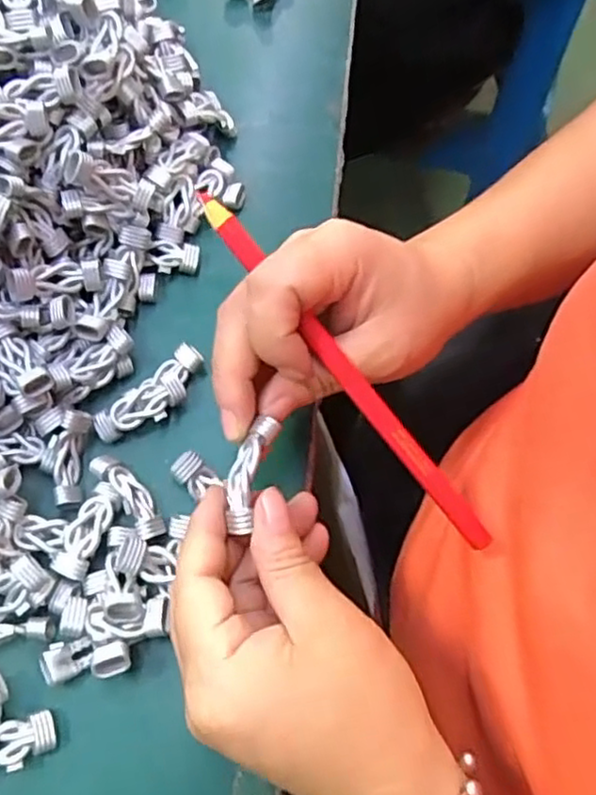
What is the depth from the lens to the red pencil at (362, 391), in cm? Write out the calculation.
Edges: (198, 191), (487, 546)
Actual size across the view: about 17.4 cm
Size in pixels = sqrt((487 - 198)^2 + (546 - 191)^2) = 458 px
Focal length: about 660 px
Distance from the camera = focal length * actual size / size in pixels = 660 * 17.4 / 458 = 25.1 cm
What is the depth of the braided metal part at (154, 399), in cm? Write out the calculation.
Edges: (101, 439), (202, 356)
Actual size across the view: about 6.3 cm
Size in pixels = sqrt((202 - 101)^2 + (439 - 356)^2) = 131 px
Distance from the camera = focal length * actual size / size in pixels = 660 * 6.3 / 131 = 31.7 cm
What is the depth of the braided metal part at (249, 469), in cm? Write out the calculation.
Edges: (265, 416), (230, 535)
Actual size across the view: about 4.7 cm
Size in pixels = sqrt((265 - 230)^2 + (535 - 416)^2) = 124 px
Distance from the camera = focal length * actual size / size in pixels = 660 * 4.7 / 124 = 25.0 cm
